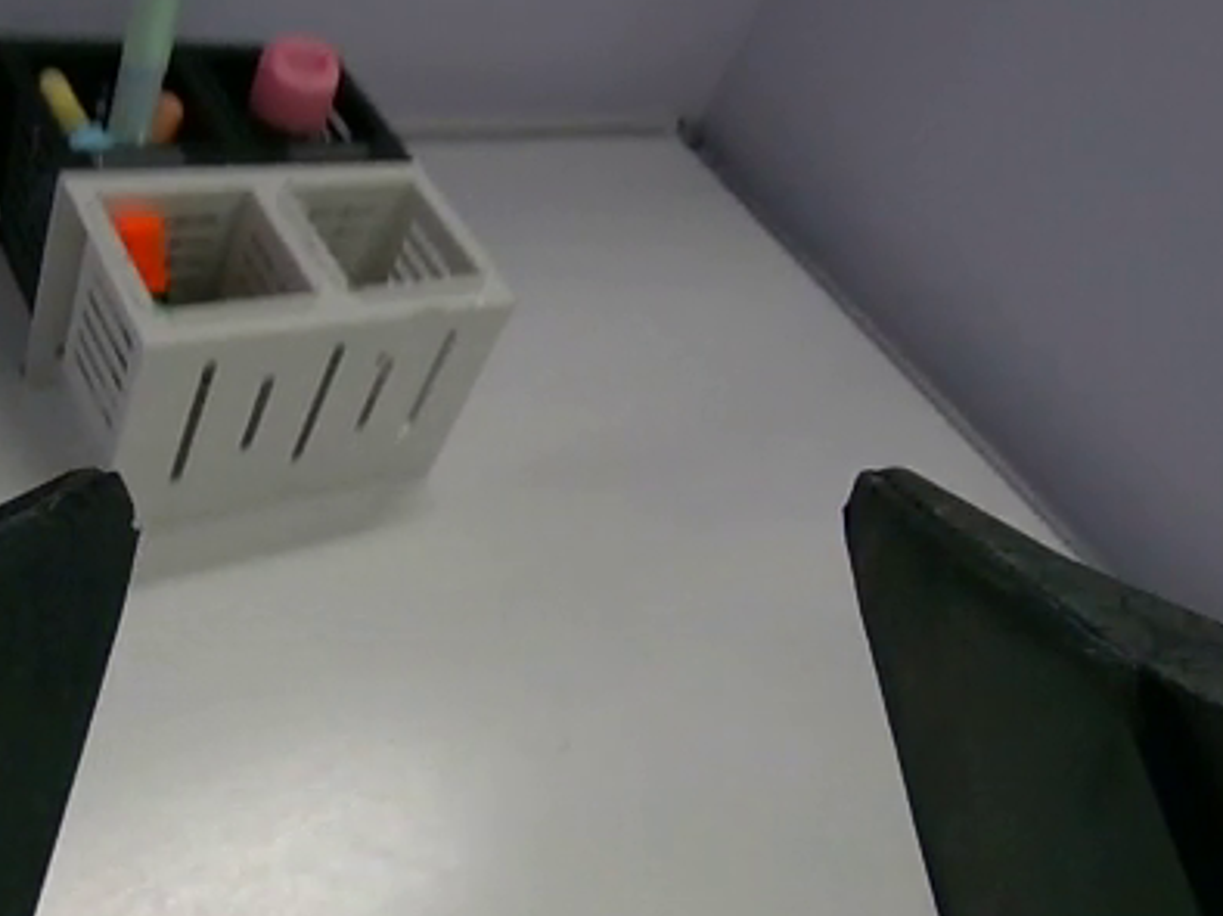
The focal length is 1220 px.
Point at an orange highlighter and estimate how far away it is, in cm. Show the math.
Location: (141, 225)
Endpoints: (131, 207), (170, 281)
Apparent size = √((170 - 131)² + (281 - 207)²) = 84 px
Physical size ≈ 3.7 cm
Depth = focal length × physical size / apparent size = 1220 × 3.7 / 84 = 53.7 cm
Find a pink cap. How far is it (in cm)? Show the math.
Location: (293, 91)
Endpoints: (285, 129), (306, 38)
Apparent size = √((306 - 285)² + (129 - 38)²) = 93 px
Physical size ≈ 4.8 cm
Depth = focal length × physical size / apparent size = 1220 × 4.8 / 93 = 63.0 cm
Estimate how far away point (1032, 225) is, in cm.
90.7
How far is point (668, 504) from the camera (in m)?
0.719
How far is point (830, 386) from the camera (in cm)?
88.4
